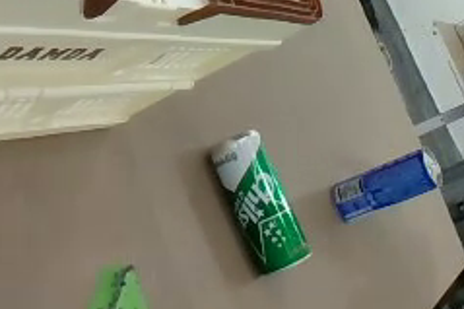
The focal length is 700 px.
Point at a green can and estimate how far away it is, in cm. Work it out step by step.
Pixel: (272, 234)
Opposite edges: (230, 138), (287, 266)
Size in the image = √((287 - 230)² + (266 - 138)²) = 140 px
Real size ≈ 13.1 cm
Depth = focal length × real size / size in the image = 700 × 13.1 / 140 = 65.5 cm
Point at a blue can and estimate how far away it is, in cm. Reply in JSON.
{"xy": [410, 175], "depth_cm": 82.5}
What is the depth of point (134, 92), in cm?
47.8
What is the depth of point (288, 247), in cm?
64.1
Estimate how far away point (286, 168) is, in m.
0.793
